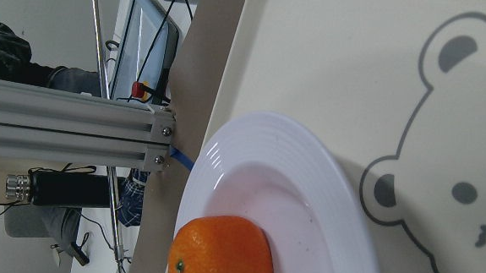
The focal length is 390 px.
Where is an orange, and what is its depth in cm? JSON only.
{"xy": [220, 257], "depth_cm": 22.7}
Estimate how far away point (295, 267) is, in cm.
23.0
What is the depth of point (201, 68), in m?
0.37
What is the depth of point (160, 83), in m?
0.68
